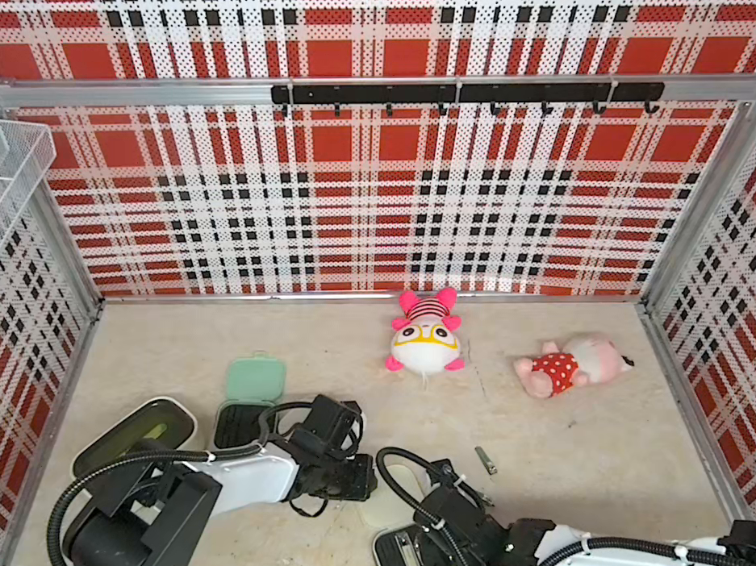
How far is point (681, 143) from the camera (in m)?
1.006
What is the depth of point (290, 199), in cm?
110.8
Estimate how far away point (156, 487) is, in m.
0.553
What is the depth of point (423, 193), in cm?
110.1
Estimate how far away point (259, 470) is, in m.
0.630
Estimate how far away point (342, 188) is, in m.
1.087
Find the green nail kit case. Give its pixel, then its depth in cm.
(257, 381), 110.3 cm
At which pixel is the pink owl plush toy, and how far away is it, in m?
(426, 334), 1.065 m
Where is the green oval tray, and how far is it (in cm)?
(159, 422), 96.9 cm
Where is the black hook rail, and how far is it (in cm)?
(440, 95), 90.1 cm
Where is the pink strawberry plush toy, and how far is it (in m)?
(556, 370), 1.041 m
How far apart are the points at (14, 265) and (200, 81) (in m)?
0.450
